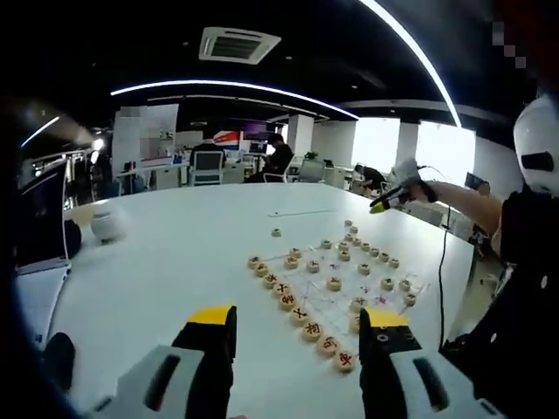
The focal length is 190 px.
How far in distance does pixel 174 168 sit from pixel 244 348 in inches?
124.13

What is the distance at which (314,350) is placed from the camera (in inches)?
7.29

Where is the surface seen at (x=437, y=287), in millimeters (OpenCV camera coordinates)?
(318, 137, 297)

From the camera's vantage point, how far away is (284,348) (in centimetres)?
18.5

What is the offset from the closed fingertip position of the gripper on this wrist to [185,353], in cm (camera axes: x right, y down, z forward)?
(-4.2, 0.3, -7.2)

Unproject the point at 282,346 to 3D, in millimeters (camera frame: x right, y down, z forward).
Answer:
(-13, 146, 189)

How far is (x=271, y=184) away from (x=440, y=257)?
983 millimetres

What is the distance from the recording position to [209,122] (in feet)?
15.953

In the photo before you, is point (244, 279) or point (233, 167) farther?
point (233, 167)

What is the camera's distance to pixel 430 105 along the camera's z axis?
2367 millimetres

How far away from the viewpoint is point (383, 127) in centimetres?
411.7

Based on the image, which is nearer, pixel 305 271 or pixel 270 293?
pixel 270 293

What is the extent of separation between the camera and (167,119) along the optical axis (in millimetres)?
2662

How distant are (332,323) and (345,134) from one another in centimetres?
599.3

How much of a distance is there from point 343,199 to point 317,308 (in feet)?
2.596

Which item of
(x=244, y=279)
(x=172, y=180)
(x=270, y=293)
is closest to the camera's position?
(x=270, y=293)

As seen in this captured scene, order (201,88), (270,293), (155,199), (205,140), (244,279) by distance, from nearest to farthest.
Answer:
(270,293) < (244,279) < (155,199) < (205,140) < (201,88)

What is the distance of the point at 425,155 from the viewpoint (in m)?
3.349

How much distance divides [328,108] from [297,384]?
6.096 metres

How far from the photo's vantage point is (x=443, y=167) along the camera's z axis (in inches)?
119.31

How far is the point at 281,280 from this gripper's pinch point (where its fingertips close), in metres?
0.191

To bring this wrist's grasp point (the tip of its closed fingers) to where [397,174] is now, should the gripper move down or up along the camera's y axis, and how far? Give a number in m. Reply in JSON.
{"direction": "up", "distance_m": 0.192}

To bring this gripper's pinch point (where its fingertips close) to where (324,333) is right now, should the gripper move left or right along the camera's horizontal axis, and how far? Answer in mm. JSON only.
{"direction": "right", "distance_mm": 44}

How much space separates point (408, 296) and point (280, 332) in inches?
9.19

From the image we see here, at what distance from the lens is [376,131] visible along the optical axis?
14.221 feet

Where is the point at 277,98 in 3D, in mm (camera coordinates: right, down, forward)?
(-443, -3586, 4277)

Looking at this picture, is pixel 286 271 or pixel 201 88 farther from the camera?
pixel 201 88
